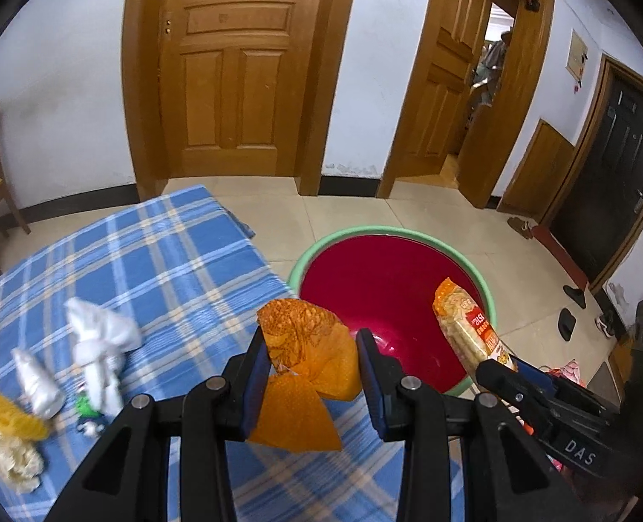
Operator: what is distance of the spot at pixel <379, 180> to the camera
Robot: About 1413 millimetres
Operator: What's the depth to the spot at pixel <257, 371>?
Robot: About 83 millimetres
Operator: what depth is the spot at pixel <511, 337> at
Robot: About 911 millimetres
Operator: The spot at pixel <247, 134> or the spot at pixel <362, 454>: which one is nearer the camera?
Robot: The spot at pixel <362, 454>
Operator: What is the distance between the camera and the spot at pixel <151, 219>?
Robot: About 279 millimetres
Operator: 90 millimetres — is the spot at pixel <327, 469> closer than that to the camera? True or false?
Robot: False
Operator: How far apart, point to point, are the spot at pixel <327, 469> and the spot at pixel <362, 454>?
Robot: About 27 millimetres
Operator: Report the point-to-point distance between the spot at pixel <379, 180> and the spot at pixel <257, 371>.
Robot: About 1461 millimetres
